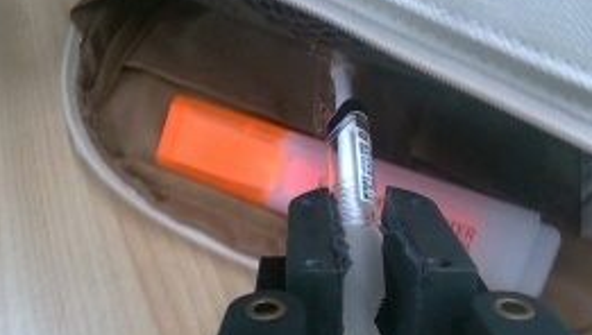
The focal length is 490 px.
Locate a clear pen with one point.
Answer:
[354,157]

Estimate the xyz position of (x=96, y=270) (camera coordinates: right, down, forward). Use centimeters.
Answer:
(-6.4, 3.3, 15.8)

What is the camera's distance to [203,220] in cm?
15.6

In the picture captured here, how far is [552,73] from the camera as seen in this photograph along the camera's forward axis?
0.09 m

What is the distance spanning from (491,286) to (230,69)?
11.9cm

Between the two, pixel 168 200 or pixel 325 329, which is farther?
pixel 168 200

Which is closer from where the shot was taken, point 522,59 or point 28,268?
point 522,59

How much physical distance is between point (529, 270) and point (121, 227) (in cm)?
12.6

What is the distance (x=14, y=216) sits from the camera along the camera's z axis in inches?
6.64

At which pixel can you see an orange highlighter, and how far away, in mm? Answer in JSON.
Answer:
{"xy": [232, 152], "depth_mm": 151}

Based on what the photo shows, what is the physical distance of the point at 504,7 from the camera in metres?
0.10

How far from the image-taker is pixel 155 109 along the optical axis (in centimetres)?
17.7

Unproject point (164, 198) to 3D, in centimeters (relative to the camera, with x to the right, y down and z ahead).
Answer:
(-4.2, 1.0, 15.9)

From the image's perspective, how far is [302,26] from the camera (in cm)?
12.7

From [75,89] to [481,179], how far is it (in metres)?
0.14

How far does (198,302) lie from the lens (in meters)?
0.15

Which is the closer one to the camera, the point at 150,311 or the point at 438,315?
the point at 438,315

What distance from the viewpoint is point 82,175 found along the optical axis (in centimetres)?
17.6

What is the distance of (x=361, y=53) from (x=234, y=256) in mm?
73
